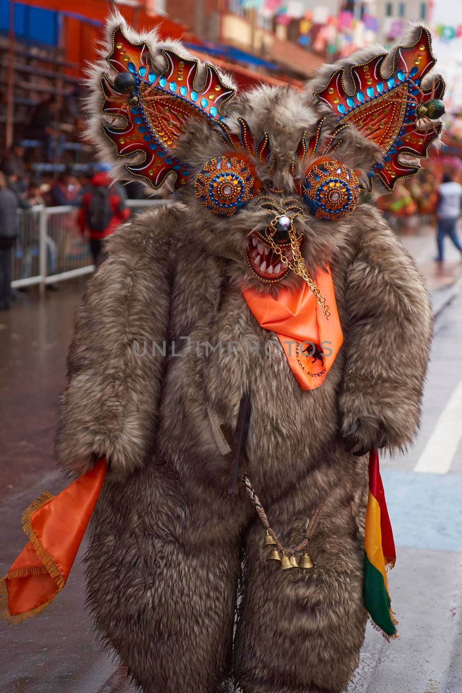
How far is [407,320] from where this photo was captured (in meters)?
2.56

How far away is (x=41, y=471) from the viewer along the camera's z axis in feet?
17.8

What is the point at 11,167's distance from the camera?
430 inches

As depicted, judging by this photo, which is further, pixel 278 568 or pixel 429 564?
pixel 429 564

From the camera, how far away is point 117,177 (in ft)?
8.88

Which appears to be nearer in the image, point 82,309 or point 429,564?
point 82,309

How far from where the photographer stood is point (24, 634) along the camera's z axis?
3551mm

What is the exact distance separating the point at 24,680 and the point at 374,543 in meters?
1.49

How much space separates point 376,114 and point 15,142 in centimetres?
1240

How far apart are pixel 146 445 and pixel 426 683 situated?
1.56 m

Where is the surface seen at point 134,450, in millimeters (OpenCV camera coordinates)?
(-275, 295, 2451)

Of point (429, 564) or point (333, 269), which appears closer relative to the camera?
point (333, 269)

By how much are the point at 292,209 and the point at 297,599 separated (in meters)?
1.12

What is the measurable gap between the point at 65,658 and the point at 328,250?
1.95 metres

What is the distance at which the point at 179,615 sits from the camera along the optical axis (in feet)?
8.13

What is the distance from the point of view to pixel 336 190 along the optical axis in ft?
7.98

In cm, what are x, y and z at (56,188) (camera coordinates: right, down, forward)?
(-266, -241, 1317)

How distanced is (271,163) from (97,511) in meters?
1.19

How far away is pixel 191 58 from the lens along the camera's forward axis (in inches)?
103

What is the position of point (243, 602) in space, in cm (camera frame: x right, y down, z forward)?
(4, 77, 259)

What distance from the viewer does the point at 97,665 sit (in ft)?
10.9
